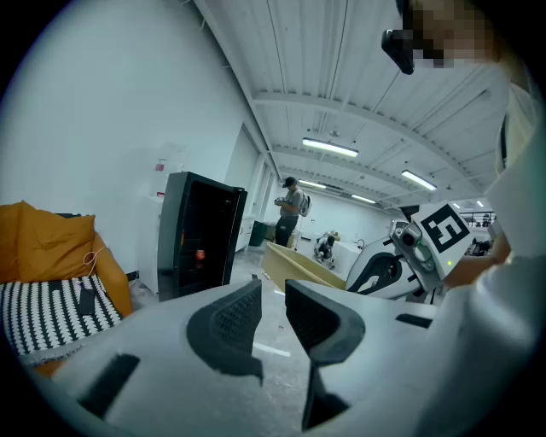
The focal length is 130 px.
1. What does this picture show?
A fisheye view past dark gripper fingers into a bright, white-walled indoor space with an orange sofa, a dark open-fronted cabinet, a person standing in the background, and part of another person close by on the right.
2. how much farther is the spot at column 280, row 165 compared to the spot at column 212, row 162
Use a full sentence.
Compared with the spot at column 212, row 162, the spot at column 280, row 165 is farther from the lens by 3.27 m.
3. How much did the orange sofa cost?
I can't tell its price from the photo.
